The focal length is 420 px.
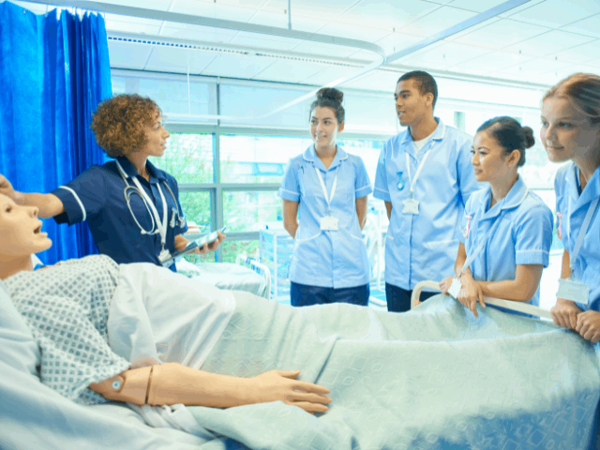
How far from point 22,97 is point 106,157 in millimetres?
400

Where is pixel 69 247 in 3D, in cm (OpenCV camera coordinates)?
(-97, 9, 177)

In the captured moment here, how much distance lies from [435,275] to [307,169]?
0.84 m

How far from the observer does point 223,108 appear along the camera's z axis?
204 inches

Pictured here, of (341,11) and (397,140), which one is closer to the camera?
(397,140)

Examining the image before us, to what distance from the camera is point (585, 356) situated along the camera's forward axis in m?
1.17

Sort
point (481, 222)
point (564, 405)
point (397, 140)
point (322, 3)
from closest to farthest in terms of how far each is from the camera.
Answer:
1. point (564, 405)
2. point (481, 222)
3. point (397, 140)
4. point (322, 3)

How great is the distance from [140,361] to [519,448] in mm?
956

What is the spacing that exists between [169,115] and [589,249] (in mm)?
3555

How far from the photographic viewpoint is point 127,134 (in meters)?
1.59

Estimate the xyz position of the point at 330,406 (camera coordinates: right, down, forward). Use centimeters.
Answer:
(8, 47, 107)

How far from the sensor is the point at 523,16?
3323mm

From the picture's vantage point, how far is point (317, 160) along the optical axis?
7.16 ft

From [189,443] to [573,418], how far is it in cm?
96

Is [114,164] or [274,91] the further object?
[274,91]

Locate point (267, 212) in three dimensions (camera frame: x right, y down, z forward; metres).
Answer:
(-0.44, -0.17, 5.63)

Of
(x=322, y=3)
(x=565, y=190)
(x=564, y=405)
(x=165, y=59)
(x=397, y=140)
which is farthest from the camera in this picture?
(x=165, y=59)

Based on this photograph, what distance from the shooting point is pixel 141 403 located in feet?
3.14

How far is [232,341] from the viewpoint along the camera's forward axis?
117 centimetres

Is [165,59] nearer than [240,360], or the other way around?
[240,360]

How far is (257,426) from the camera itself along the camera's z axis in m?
0.89

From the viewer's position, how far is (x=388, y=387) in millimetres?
1078

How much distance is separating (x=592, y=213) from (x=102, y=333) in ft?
4.42
